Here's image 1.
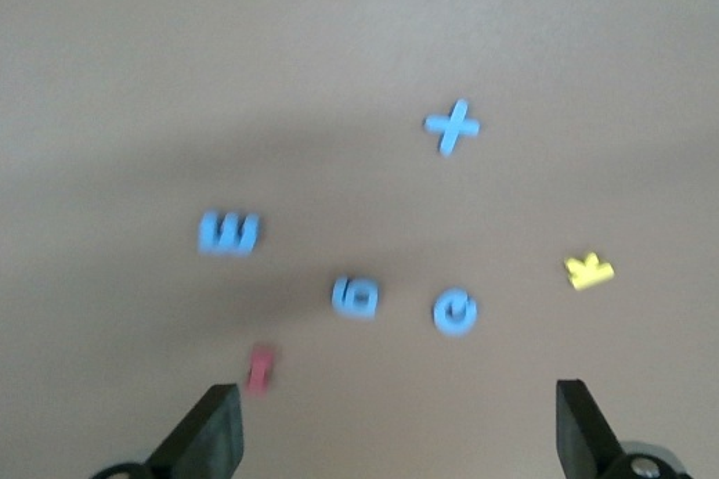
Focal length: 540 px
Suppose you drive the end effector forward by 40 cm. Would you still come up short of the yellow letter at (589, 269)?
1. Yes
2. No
2.
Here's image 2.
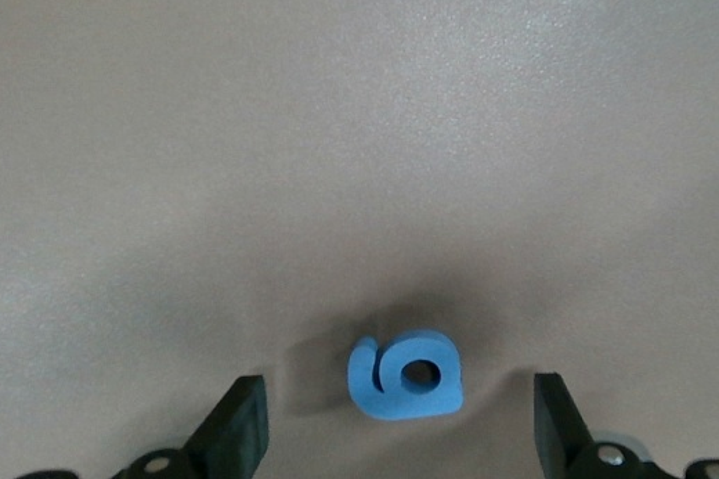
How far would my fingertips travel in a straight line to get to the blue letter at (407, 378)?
0.7 cm
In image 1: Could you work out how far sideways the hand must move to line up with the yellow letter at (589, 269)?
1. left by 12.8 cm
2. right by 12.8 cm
2.
